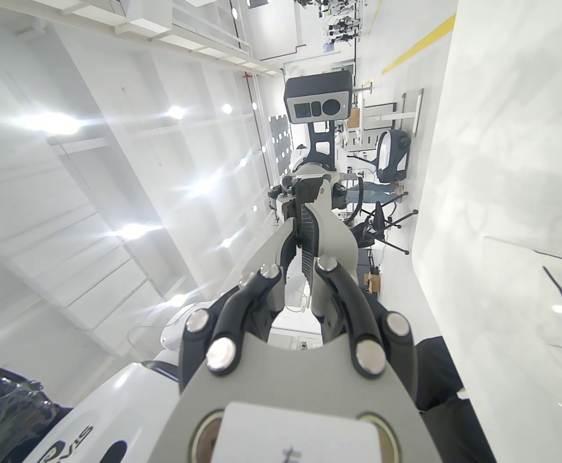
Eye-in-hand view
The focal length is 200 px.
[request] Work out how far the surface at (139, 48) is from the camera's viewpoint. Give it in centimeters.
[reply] roughly 368.9 centimeters
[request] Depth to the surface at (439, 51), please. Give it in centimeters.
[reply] roughly 175.4 centimeters
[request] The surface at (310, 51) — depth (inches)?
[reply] roughly 234.5 inches
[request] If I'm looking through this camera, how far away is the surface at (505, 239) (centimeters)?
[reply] roughly 20.0 centimeters
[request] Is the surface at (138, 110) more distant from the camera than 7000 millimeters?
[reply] no
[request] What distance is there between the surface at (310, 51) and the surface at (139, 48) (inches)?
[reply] roughly 175.7 inches
